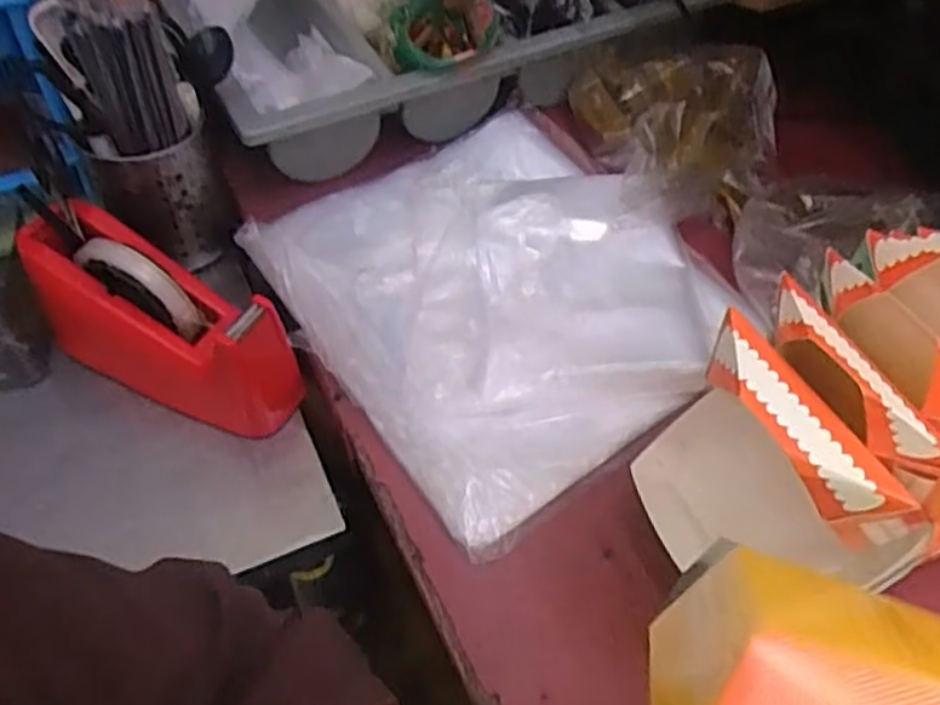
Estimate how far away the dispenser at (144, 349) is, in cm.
57.7
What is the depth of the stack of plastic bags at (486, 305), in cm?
62.7
